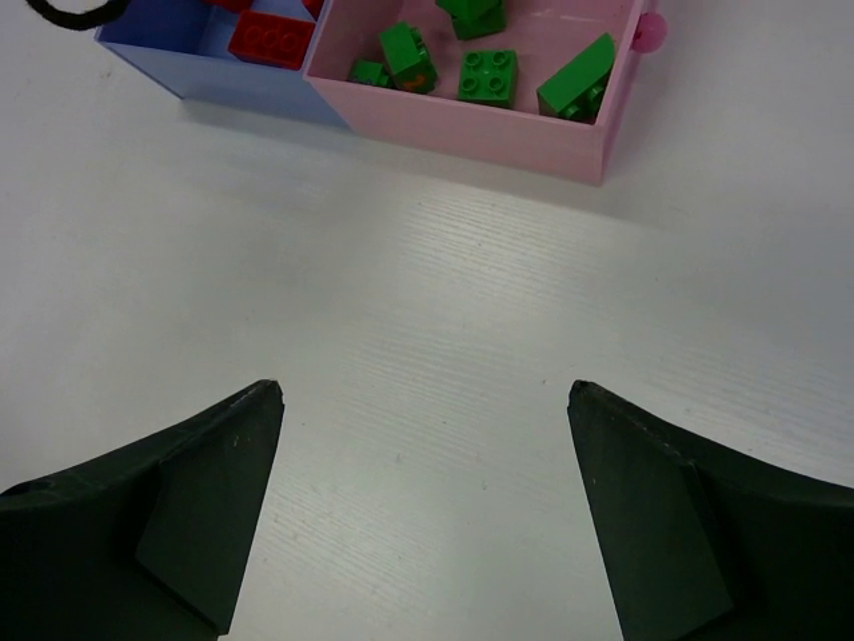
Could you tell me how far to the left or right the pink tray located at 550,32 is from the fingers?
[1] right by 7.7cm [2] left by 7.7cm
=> [1]
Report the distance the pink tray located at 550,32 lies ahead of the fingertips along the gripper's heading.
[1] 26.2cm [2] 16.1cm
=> [1]
